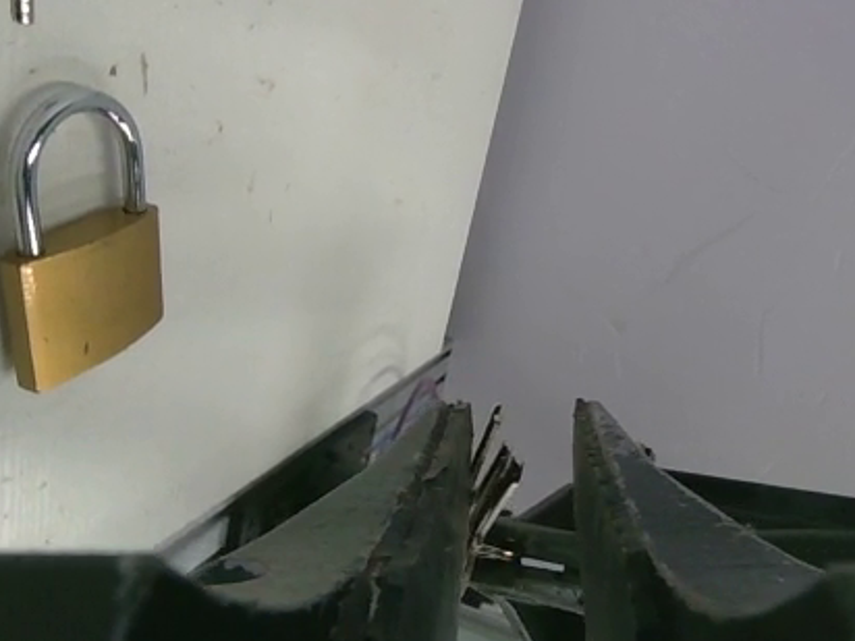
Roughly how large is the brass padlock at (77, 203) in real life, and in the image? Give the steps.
True span: about 10.2 cm
Edge pixels: (71, 83), (86, 371)
Span in pixels = sqrt((86 - 71)^2 + (371 - 83)^2) = 288 px
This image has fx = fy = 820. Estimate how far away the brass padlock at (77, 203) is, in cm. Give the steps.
Depth = focal length * true span / span in pixels = 820 * 10.2 / 288 = 29.0 cm
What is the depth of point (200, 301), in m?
0.387
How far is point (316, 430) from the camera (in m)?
0.574
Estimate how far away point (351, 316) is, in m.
0.575
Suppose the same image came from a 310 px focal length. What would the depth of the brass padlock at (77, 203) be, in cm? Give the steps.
Depth = focal length * true span / span in pixels = 310 * 10.2 / 288 = 11.0 cm
